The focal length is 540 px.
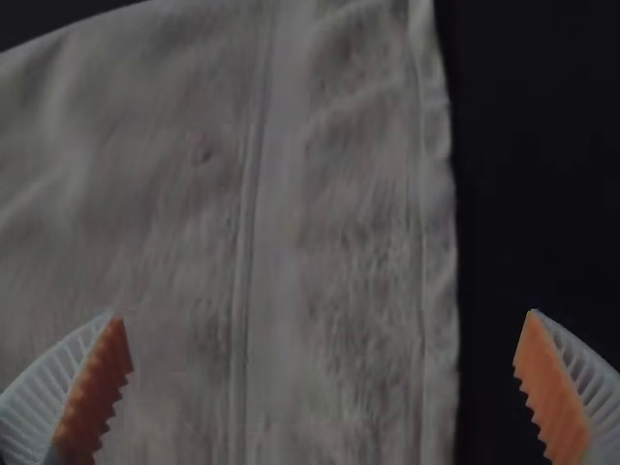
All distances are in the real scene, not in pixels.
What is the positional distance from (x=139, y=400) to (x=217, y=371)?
0.040 meters

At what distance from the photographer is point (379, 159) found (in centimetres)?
22.1

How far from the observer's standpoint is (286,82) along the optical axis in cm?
24.3

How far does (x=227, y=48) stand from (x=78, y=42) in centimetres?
12.0

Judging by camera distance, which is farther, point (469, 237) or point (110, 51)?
point (110, 51)

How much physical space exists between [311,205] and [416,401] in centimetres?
9.1

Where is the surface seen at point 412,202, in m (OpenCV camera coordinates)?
(0.038, -0.017, 0.213)

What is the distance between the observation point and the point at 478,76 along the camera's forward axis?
22.7 cm

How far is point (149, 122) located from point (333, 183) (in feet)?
0.344

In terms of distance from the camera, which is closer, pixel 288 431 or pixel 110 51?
pixel 288 431

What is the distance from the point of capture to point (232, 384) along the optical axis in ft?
0.678

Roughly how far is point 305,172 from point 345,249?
3.9cm

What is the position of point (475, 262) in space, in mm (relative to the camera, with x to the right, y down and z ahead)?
(62, 7, 202)

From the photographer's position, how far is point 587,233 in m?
0.195

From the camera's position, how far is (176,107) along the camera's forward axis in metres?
0.254

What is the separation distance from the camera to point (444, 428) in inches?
7.25

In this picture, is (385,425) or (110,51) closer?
(385,425)

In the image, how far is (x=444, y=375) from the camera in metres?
0.190

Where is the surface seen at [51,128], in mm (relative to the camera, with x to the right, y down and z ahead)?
(-159, -69, 275)

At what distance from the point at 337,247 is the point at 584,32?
0.172m

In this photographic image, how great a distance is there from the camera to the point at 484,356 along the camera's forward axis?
0.190m
